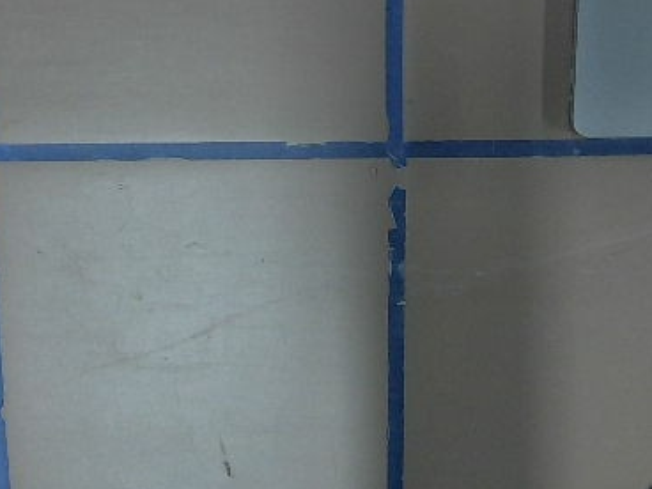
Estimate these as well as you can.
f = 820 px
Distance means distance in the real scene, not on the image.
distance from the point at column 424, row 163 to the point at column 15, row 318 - 260 mm.
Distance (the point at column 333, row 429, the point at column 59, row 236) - 202 mm.
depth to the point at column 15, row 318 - 493 mm.
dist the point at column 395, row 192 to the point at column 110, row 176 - 166 mm.
